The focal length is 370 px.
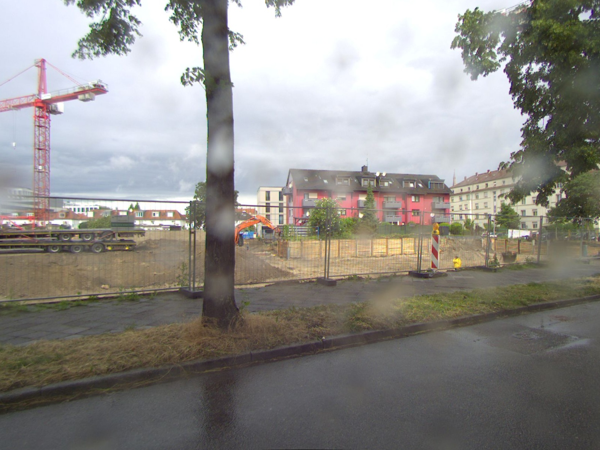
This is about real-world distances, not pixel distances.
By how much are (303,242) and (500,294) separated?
1639 inches

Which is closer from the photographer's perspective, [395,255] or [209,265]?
[209,265]

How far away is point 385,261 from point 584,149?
30.7 meters

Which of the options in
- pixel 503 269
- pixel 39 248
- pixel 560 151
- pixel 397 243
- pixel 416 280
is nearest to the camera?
pixel 416 280

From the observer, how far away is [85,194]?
7.03m

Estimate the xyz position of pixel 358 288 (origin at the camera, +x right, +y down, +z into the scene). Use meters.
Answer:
(1.39, 1.43, 8.67)

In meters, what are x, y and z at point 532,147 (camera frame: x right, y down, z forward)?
(7.51, -2.39, 11.77)

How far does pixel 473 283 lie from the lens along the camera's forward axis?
9.14m

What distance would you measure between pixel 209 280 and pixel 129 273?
2623 centimetres

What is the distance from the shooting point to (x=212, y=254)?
15.8 feet

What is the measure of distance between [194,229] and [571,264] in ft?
46.5

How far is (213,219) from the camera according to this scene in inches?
192

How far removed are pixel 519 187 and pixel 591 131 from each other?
238 centimetres

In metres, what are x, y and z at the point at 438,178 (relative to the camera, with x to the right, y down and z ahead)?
(29.46, -9.57, 77.94)

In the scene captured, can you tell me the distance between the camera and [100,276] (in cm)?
2706

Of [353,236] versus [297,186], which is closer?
[353,236]

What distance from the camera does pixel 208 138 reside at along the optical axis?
4.90 meters

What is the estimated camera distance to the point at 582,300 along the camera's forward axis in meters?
8.44

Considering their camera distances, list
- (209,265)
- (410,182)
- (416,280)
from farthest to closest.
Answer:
(410,182), (416,280), (209,265)

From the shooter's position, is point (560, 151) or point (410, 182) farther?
point (410, 182)

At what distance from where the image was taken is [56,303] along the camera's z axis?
68.8 ft

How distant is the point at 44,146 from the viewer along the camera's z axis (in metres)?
77.8

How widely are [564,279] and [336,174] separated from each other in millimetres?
62989
